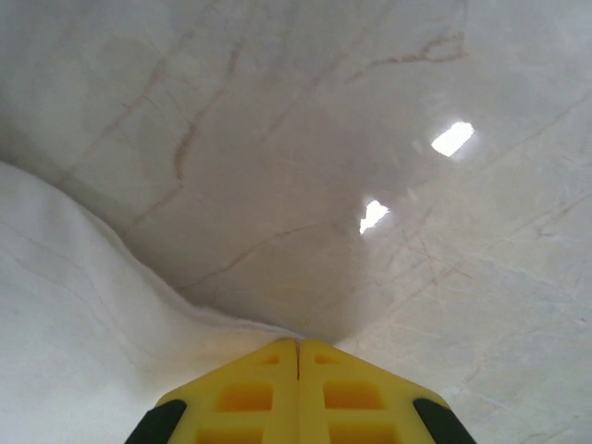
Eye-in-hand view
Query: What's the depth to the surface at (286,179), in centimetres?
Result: 7.4
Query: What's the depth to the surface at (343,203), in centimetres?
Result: 7.8
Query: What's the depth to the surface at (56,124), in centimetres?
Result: 6.6
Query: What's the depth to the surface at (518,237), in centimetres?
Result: 8.6
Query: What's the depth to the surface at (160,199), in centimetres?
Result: 7.4
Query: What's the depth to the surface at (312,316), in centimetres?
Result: 9.1
